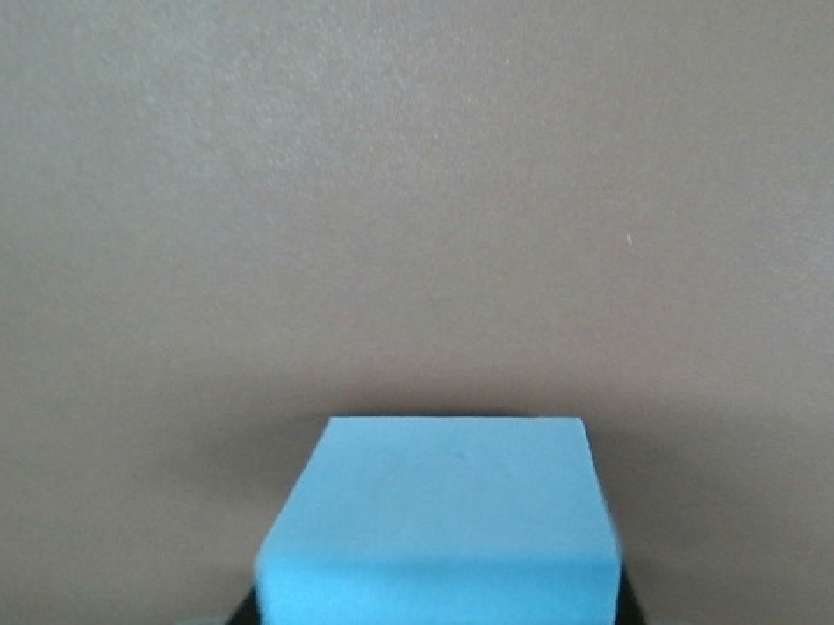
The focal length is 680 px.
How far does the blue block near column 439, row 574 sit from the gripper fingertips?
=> 5.2 centimeters
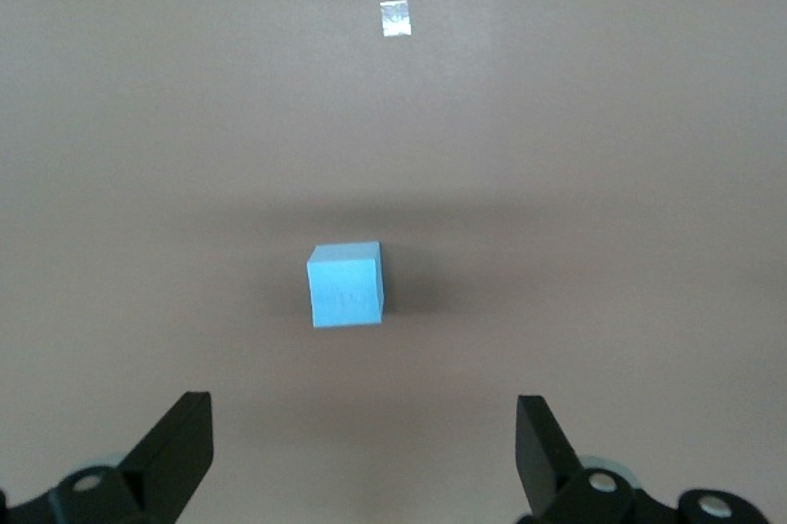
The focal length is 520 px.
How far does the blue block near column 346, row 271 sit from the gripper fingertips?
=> 28.8 centimeters
